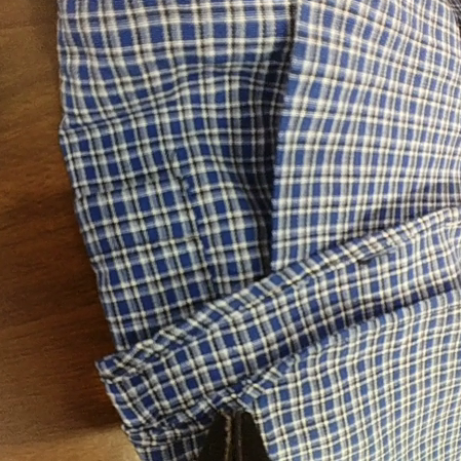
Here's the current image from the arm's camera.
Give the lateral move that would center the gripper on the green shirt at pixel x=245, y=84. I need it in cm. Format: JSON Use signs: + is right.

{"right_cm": null}

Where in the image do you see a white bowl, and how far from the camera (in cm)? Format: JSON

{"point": null, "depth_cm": null}

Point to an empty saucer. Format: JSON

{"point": null}

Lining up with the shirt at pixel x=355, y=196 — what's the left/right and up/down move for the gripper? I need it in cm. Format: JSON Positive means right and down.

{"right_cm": 3.7, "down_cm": -5.9}

